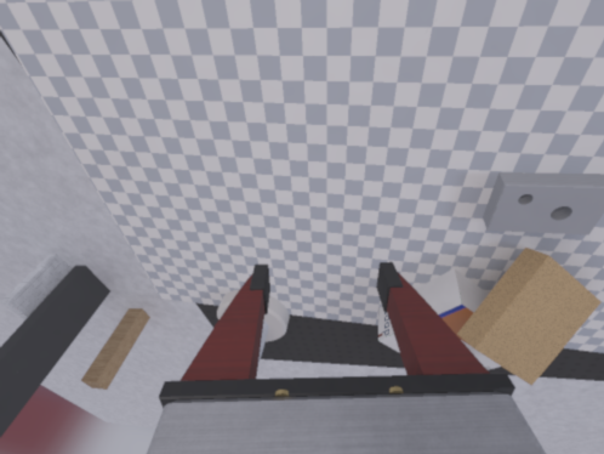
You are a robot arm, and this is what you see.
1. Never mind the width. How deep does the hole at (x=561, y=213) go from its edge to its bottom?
Around 10 millimetres
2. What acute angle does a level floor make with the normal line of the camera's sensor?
Around 47°
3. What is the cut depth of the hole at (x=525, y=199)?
Around 8 millimetres
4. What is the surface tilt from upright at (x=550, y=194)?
Around 90°
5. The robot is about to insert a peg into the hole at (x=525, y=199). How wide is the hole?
Around 9 millimetres
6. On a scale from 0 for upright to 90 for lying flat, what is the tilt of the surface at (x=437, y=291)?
Around 0°
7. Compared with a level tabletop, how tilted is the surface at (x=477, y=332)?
Around 90°
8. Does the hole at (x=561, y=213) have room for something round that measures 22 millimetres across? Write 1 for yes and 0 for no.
0
